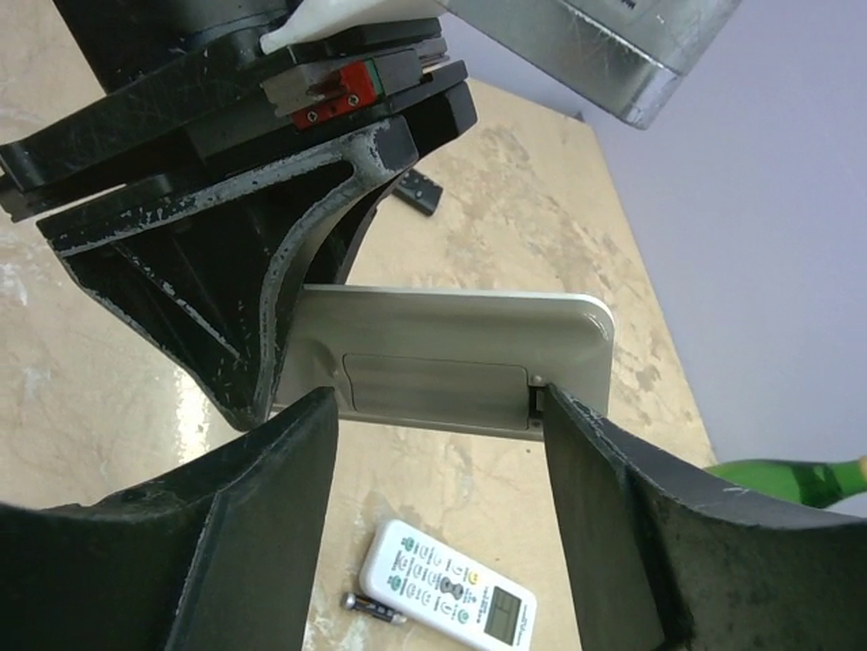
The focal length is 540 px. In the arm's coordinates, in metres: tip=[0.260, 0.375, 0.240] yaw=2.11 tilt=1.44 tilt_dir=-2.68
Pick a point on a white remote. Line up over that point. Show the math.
White remote: at (413, 573)
Going straight down, the gripper lands at: (438, 398)
Offset right in the image ≈ 0.107 m (as if seen from straight overhead; perspective puts the point's pixel left of the landing spot)
Offset up in the image ≈ -0.018 m
Image right, in the arm's axes = (cos(yaw), sin(yaw)) = (cos(2.11), sin(2.11)) = (-0.513, 0.858)
Image up, in the arm's axes = (-sin(yaw), cos(yaw)) = (-0.858, -0.513)
Move = offset right · image right + offset up · image up = 0.107 · (-0.513, 0.858) + (-0.018) · (-0.858, -0.513) = (-0.039, 0.101) m
Goal = tip + move = (0.260, 0.375) + (-0.039, 0.101) = (0.221, 0.476) m
Distance to move = √((-0.039)² + 0.101²) = 0.108 m
Lined up before moving (within 0.02 m)? 0.108 ≥ 0.02, so no
